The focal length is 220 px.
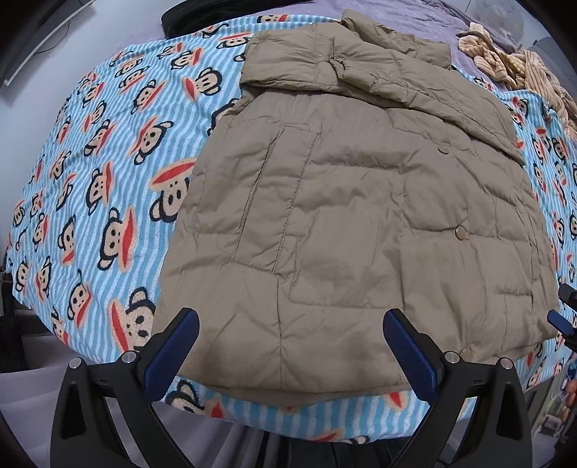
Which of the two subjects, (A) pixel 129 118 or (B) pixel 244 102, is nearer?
(B) pixel 244 102

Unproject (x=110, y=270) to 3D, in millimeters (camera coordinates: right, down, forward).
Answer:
(-218, 30, 203)

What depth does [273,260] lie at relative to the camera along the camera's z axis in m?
0.184

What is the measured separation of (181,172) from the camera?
9.13 inches

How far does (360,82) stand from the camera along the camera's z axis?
0.686 feet

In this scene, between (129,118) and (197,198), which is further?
(129,118)

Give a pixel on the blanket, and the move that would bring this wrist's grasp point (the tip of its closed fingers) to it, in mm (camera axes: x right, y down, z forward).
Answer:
[108, 172], offset (-274, -146, 109)

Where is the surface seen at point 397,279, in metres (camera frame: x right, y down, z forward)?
(0.090, 0.028, 0.170)

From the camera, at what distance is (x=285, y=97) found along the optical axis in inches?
8.64

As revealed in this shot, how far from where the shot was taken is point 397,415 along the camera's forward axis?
0.510ft

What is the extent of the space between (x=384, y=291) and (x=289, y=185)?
0.408ft

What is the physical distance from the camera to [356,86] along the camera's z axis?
0.711ft

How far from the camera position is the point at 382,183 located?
0.193 m

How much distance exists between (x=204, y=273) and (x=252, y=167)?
10.7 centimetres

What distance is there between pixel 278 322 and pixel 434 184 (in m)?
0.195

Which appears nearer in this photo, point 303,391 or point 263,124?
point 303,391

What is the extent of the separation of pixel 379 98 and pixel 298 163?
0.158 metres

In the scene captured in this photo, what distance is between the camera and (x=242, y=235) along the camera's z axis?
0.191m
